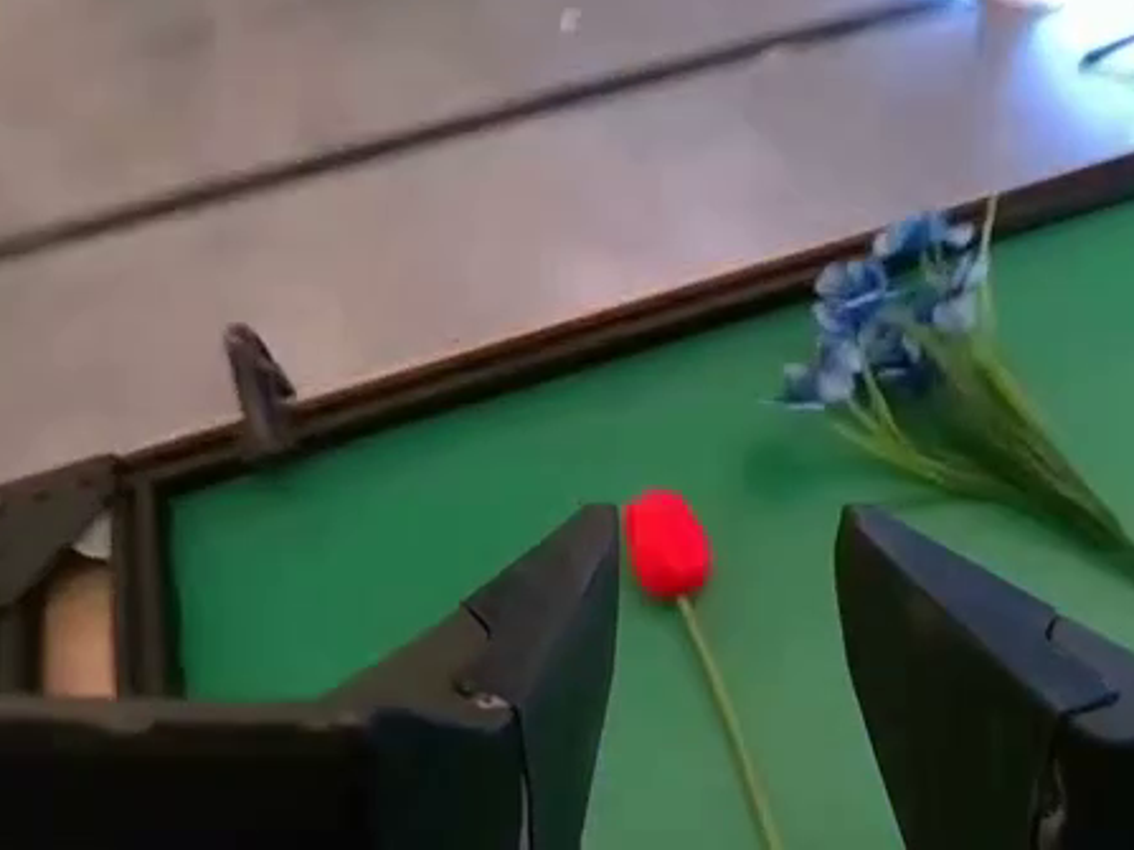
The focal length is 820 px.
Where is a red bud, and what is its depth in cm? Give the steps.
Location: (668, 549)
Opposite edges: (659, 492), (677, 597)
Apparent size = sqrt((677 - 659)^2 + (597 - 492)^2) = 107 px
True size ≈ 4.7 cm
Distance = focal length * true size / apparent size = 820 * 4.7 / 107 = 36.0 cm
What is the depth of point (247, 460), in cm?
38.1
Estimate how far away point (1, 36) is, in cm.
200.9
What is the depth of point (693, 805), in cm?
32.2
